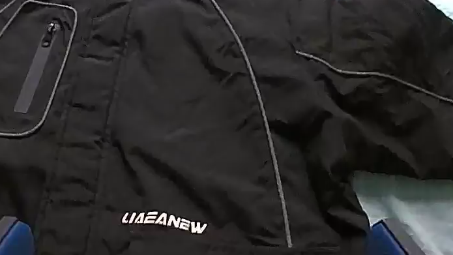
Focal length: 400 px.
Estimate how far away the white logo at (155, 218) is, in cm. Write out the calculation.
True span: about 7.0 cm
Opposite edges: (123, 214), (207, 226)
Span in pixels = sqrt((207 - 123)^2 + (226 - 214)^2) = 85 px
Distance = focal length * true span / span in pixels = 400 * 7.0 / 85 = 32.9 cm
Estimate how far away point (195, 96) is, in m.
0.384
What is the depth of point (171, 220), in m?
0.320
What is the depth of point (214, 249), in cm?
31.1
